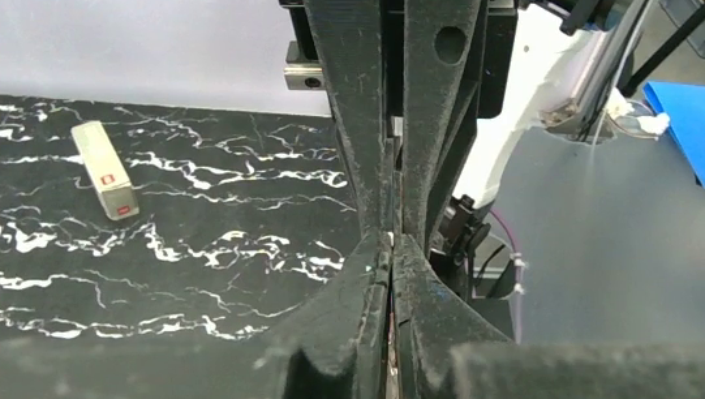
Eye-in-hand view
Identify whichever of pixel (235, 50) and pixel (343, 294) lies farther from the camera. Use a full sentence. Out of pixel (235, 50) and pixel (343, 294), the one further from the camera is pixel (235, 50).
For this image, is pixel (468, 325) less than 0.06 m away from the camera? no
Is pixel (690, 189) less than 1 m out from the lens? yes
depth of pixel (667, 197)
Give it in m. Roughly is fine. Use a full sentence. The estimated depth of pixel (667, 197) from the camera is 0.78 m.
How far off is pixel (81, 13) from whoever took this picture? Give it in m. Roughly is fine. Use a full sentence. Looking through the camera, pixel (81, 13) is about 0.74 m away.
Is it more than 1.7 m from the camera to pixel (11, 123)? no
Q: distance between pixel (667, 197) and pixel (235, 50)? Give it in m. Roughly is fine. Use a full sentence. In the real scene, pixel (667, 197) and pixel (235, 50) are separated by 0.65 m, point to point.
